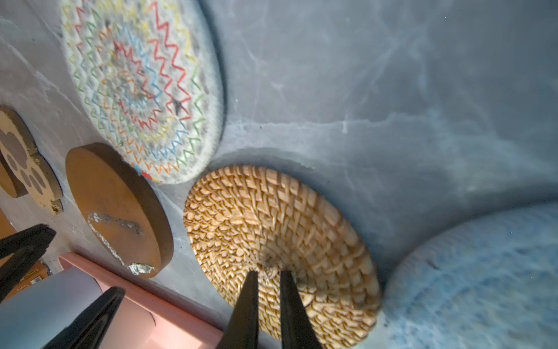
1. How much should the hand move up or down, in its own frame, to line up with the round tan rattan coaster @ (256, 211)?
0.03 m up
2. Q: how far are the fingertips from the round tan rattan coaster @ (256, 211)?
approx. 0.03 m
